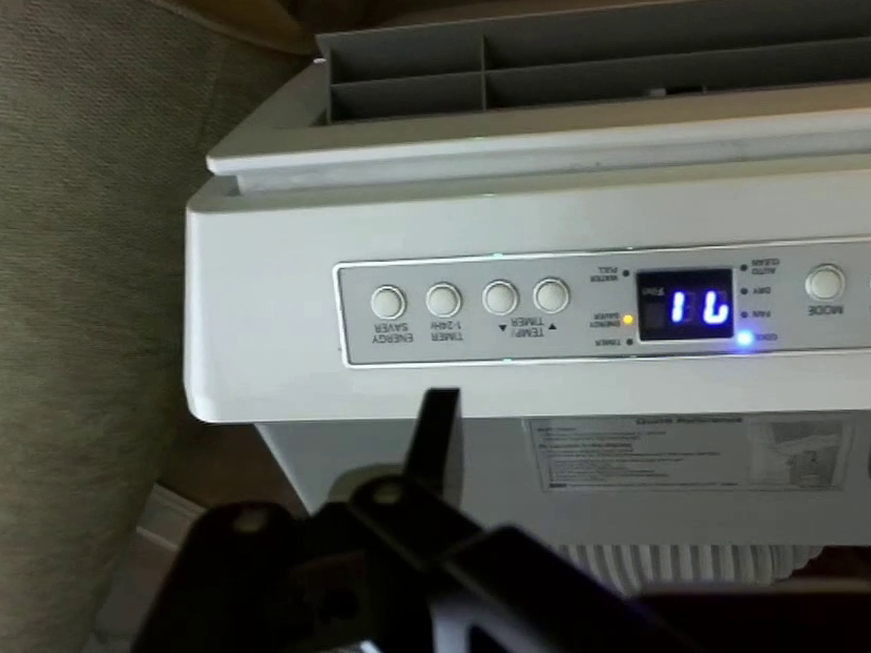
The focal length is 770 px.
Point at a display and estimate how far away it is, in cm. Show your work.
Pixel: (684, 294)
Edges: (639, 307), (732, 303)
Size in pixels = √((732 − 639)² + (307 − 303)²) = 93 px
Physical size ≈ 3.9 cm
Distance from the camera = focal length × physical size / size in pixels = 770 × 3.9 / 93 = 32.3 cm
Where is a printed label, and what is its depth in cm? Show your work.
Pixel: (679, 452)
Edges: (534, 452), (847, 452)
Size in pixels = 847 − 534 = 313 px
Physical size ≈ 15.3 cm
Distance from the camera = focal length × physical size / size in pixels = 770 × 15.3 / 313 = 37.6 cm
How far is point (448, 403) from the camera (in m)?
0.150
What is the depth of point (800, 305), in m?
0.323
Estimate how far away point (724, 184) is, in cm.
31.7
